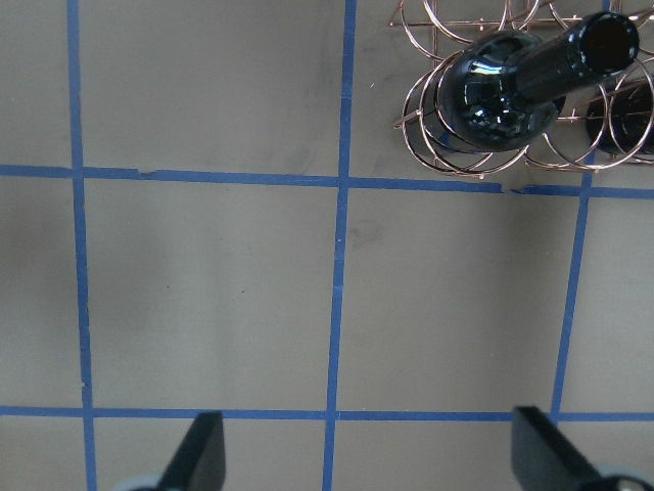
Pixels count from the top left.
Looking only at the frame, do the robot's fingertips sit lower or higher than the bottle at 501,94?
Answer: lower
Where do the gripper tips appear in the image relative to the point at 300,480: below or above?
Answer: above
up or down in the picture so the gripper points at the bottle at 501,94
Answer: up
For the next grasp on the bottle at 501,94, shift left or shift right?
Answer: right
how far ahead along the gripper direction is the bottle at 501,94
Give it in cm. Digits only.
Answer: 11.7
